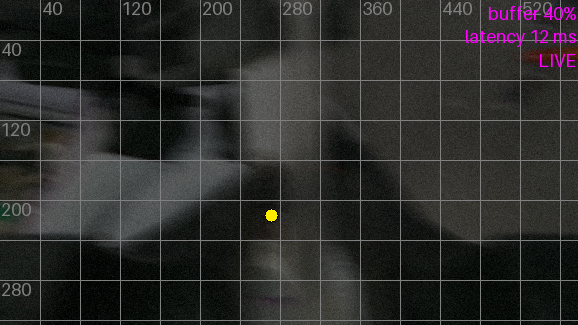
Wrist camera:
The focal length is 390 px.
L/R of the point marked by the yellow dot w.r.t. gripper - Left
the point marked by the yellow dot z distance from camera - 0.143 meters
